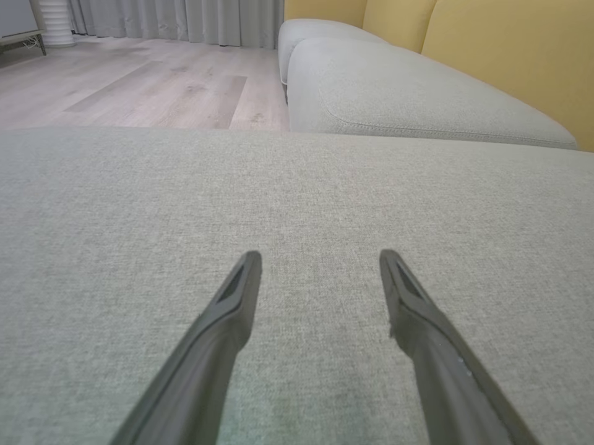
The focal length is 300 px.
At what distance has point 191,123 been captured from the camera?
4.495 feet

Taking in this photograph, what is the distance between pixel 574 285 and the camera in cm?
15.7

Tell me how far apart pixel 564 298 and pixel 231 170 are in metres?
0.233

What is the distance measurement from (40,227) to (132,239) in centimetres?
5.8

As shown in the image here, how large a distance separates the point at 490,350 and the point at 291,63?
1.359 meters

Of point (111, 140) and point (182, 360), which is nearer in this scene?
point (182, 360)

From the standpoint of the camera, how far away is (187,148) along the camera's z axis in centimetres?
28.4

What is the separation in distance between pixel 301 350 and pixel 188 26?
3.803 meters

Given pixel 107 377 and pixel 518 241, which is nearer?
pixel 107 377

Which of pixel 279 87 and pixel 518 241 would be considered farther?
pixel 279 87

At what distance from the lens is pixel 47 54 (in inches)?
90.90

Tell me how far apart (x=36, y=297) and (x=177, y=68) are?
246.2 cm

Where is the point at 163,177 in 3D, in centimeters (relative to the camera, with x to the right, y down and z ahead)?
(-9.8, -3.3, 23.2)

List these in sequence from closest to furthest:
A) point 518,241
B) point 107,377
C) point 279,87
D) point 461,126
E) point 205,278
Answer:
point 107,377 → point 205,278 → point 518,241 → point 461,126 → point 279,87

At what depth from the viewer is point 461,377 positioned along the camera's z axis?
5.8cm

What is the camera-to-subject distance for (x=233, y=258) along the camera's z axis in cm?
16.3

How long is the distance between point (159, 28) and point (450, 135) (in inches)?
140.66

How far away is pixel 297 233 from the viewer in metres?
0.182

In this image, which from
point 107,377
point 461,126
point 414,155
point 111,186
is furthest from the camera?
point 461,126

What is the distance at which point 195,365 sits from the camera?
0.062m

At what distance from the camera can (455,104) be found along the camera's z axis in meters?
0.581

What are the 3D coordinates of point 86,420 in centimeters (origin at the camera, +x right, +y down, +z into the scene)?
(-7.2, 6.8, 10.2)

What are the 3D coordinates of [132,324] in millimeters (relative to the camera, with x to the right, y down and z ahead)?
(-70, 44, 131)
